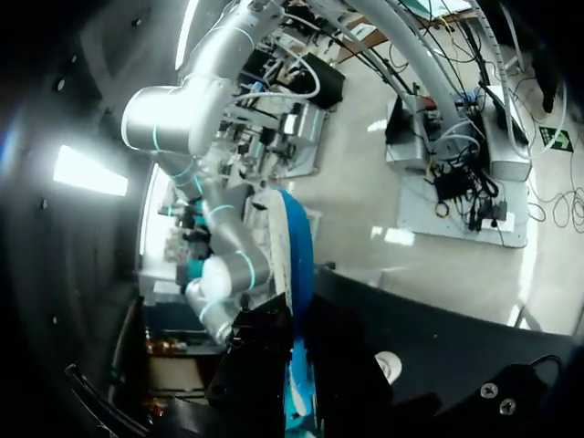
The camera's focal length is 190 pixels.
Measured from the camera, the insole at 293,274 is 9 cm away.
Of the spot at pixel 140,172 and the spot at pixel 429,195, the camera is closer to the spot at pixel 429,195.
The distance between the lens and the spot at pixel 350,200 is 148 cm.
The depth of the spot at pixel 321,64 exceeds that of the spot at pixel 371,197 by 22 cm.
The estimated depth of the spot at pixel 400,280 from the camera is 103 cm.
